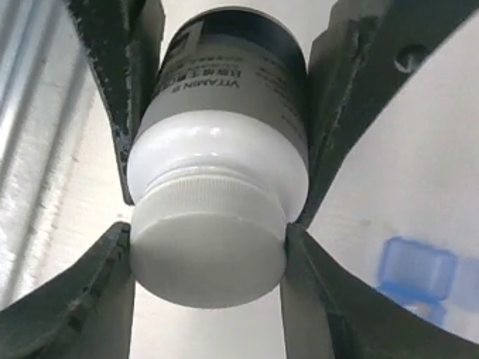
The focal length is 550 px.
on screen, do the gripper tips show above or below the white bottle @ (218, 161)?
Below
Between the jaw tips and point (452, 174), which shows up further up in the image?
Point (452, 174)
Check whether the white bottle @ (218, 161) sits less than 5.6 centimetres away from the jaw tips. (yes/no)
Yes
